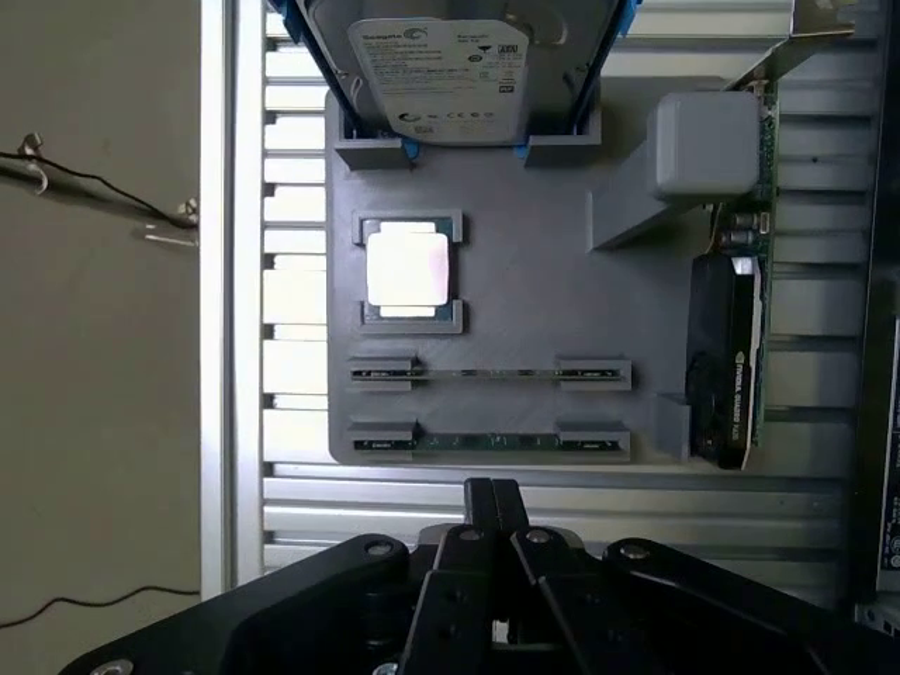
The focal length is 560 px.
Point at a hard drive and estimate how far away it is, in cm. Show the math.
Location: (429, 71)
Edge pixels: (325, 73), (598, 73)
Span in pixels = 598 - 325 = 273 px
Actual span: about 10.6 cm
Depth = focal length * actual span / span in pixels = 560 * 10.6 / 273 = 21.7 cm
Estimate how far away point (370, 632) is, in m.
0.100
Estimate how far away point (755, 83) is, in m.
0.213
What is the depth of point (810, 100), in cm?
29.7
